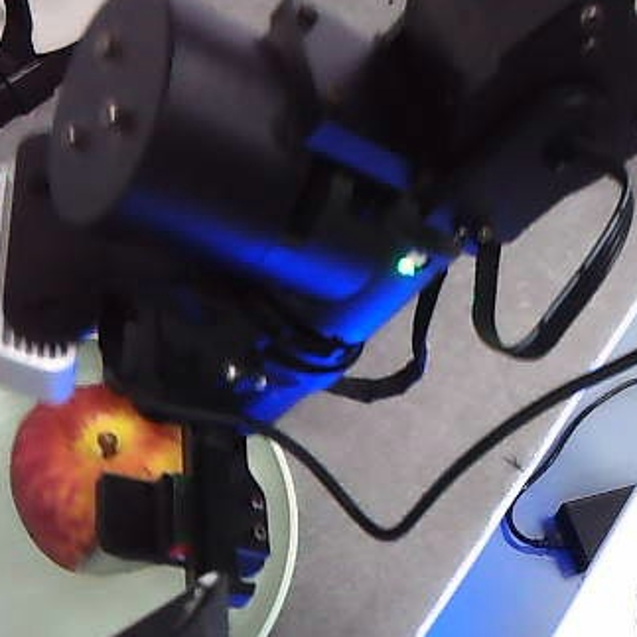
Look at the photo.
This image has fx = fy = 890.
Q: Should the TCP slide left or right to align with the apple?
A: The side of the gripper that the apple is on is the left.
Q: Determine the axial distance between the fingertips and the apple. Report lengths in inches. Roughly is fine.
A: The gripper's remaining advance to be level with the apple is 8 inches.
